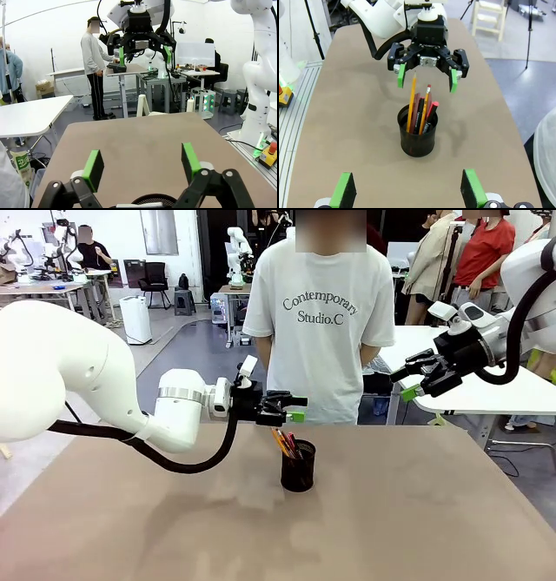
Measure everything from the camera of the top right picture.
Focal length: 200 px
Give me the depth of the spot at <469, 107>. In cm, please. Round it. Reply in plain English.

About 56 centimetres.

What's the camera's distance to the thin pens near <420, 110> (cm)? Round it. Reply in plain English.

It's 43 centimetres away.

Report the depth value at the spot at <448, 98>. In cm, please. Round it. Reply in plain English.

The camera is 58 centimetres from the spot at <448, 98>.

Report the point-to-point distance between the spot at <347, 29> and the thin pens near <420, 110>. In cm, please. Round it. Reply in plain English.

It comes to 67 centimetres.

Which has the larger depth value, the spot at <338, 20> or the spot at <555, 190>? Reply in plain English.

Looks like the spot at <338, 20>.

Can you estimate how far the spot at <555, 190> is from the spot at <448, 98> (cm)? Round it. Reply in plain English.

About 43 centimetres apart.

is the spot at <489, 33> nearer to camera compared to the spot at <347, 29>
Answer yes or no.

no

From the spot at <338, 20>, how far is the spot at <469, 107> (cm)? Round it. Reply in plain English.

Close to 317 centimetres.

